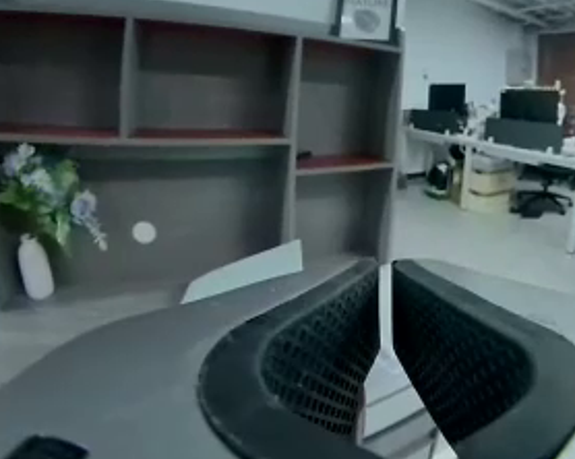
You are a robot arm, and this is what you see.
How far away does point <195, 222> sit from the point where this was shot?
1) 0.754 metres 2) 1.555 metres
1
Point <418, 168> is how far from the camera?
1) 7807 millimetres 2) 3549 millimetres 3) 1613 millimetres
2
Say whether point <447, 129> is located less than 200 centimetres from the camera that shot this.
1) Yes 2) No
2
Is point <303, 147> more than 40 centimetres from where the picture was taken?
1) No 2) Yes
2
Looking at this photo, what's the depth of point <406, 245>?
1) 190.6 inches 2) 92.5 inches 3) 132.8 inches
2
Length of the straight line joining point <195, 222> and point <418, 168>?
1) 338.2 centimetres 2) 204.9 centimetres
1
